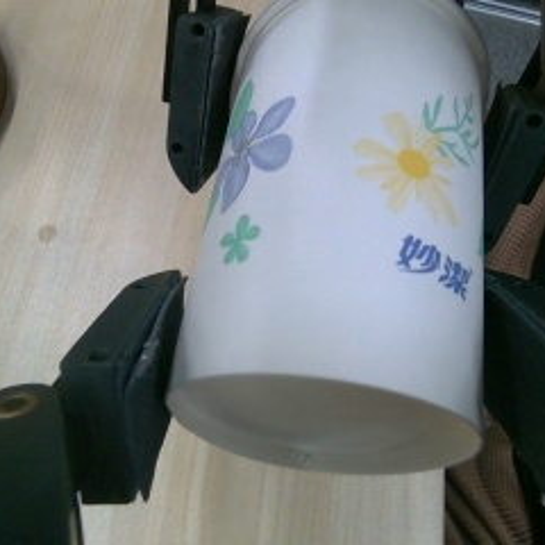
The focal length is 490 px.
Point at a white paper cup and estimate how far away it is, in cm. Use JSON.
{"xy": [328, 373], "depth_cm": 5.9}
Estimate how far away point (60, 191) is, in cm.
18.0
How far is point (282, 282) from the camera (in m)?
0.07
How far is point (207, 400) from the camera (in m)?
0.07
